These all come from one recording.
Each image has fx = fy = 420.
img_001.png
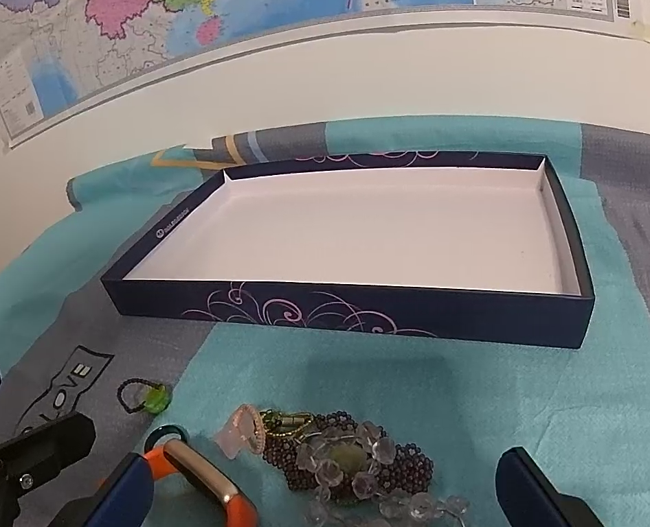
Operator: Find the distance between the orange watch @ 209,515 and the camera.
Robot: about 5.5 inches
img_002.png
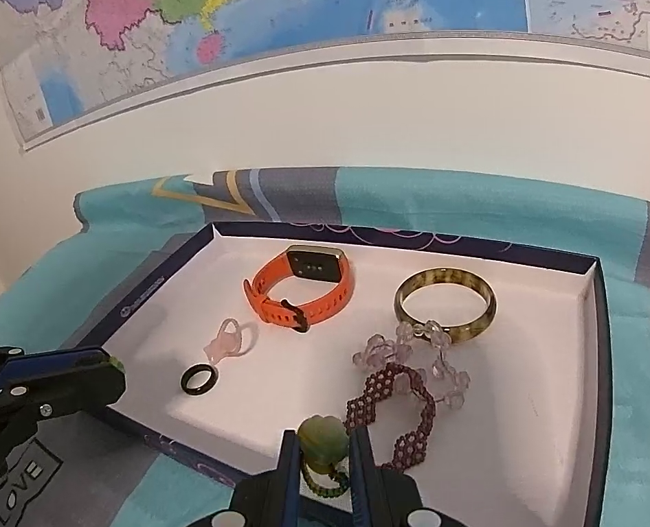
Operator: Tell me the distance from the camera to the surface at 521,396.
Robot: about 7.2 inches
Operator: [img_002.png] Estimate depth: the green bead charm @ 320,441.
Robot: about 4.4 inches
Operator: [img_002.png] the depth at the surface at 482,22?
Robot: about 9.9 inches
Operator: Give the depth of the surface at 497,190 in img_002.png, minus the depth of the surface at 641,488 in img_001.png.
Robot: 7.5 inches
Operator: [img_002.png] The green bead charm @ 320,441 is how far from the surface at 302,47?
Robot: about 12.5 inches
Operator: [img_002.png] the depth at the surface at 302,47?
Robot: about 12.7 inches
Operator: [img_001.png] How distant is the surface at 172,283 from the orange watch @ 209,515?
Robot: about 5.5 inches
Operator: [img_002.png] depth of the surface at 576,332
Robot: about 8.3 inches
